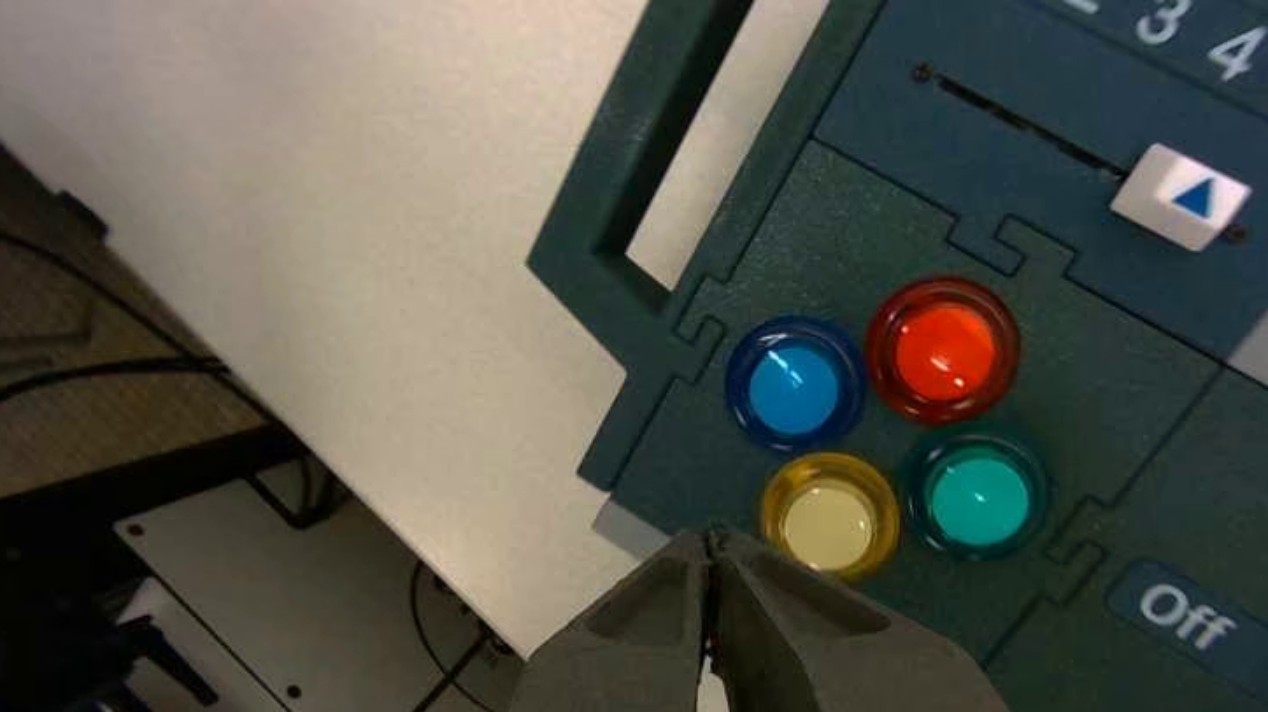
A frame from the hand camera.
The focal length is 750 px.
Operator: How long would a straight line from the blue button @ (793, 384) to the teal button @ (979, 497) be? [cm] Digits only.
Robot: 4.7
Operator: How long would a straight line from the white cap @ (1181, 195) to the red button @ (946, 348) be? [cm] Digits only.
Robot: 4.9
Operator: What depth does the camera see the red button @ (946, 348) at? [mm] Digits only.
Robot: 159
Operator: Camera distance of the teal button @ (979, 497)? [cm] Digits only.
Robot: 16.2
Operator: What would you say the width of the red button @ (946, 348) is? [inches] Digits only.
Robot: 1.3
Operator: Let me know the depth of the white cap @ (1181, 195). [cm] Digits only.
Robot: 13.6
